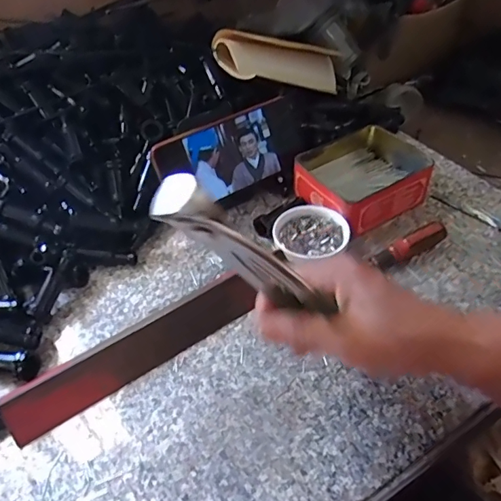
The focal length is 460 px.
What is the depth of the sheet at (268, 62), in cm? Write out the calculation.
Opposite edges: (210, 48), (335, 73)
True size parallel to the image plane ≈ 16.6 cm
Size in pixels = √((335 - 210)² + (73 - 48)²) = 127 px
Distance from the camera = focal length × true size / size in pixels = 460 × 16.6 / 127 = 60.1 cm
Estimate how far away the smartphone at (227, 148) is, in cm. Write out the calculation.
Opposite edges: (159, 180), (298, 127)
True size parallel to the image plane ≈ 15.8 cm
Size in pixels = √((298 - 159)² + (180 - 127)²) = 149 px
Distance from the camera = focal length × true size / size in pixels = 460 × 15.8 / 149 = 48.8 cm
